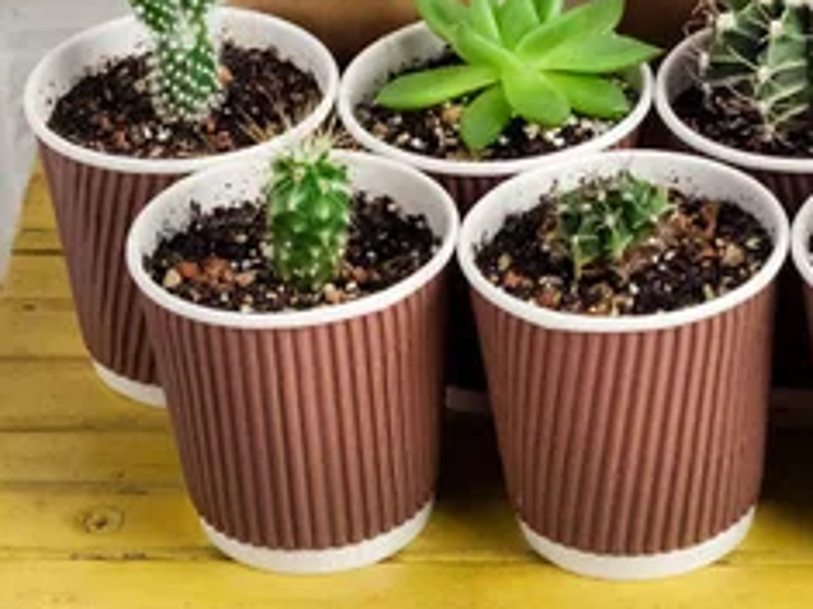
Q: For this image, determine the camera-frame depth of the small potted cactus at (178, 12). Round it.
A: ~89 cm
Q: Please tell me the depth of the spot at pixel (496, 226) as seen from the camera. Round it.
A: ~87 cm
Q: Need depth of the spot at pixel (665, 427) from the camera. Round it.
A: ~84 cm
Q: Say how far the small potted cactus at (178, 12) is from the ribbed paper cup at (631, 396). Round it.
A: ~13 cm
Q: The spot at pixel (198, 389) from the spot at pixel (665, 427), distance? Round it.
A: ~9 cm
